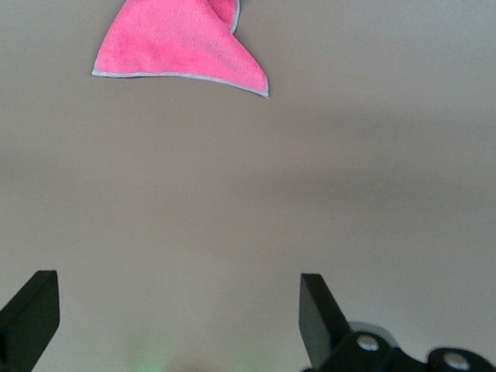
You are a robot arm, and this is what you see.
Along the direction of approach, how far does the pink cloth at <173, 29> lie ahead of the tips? Still 35.1 cm.
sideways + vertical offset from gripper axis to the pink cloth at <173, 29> Go 3.1 cm to the left and 14.4 cm up.
